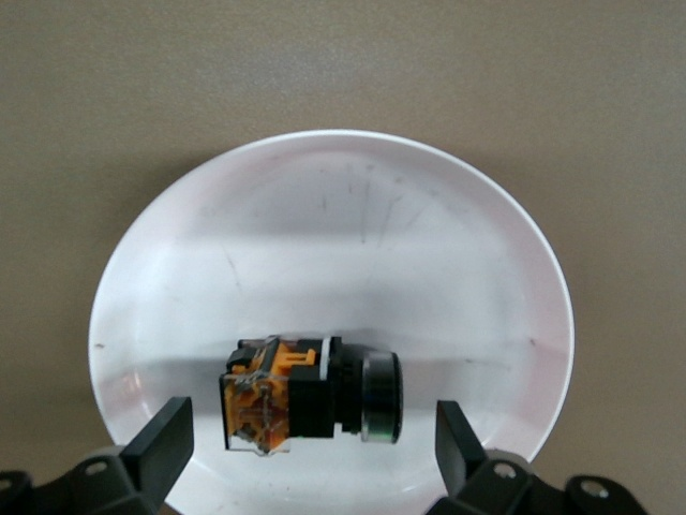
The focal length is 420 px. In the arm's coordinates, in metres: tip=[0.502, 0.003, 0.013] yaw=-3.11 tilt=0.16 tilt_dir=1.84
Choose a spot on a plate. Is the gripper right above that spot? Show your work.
Plate: at (370, 238)
Spot straight below the gripper: (318, 410)
Error right in the image ≈ 0.022 m
Error up in the image ≈ 0.065 m
Image right, in the arm's axes = (cos(yaw), sin(yaw)) = (cos(-3.11), sin(-3.11)) = (-1.000, -0.032)
Image up, in the arm's axes = (-sin(yaw), cos(yaw)) = (0.032, -1.000)
Move = error right × image right + error up × image up = 0.022 × (-1.000, -0.032) + 0.065 × (0.032, -1.000) = (-0.020, -0.066) m
New position = tip + move = (0.502, 0.003) + (-0.020, -0.066) = (0.482, -0.063) m
Distance to move = √((-0.020)² + (-0.066)²) = 0.069 m
Lined up (within 0.02 m)? 0.069 ≥ 0.02, so no
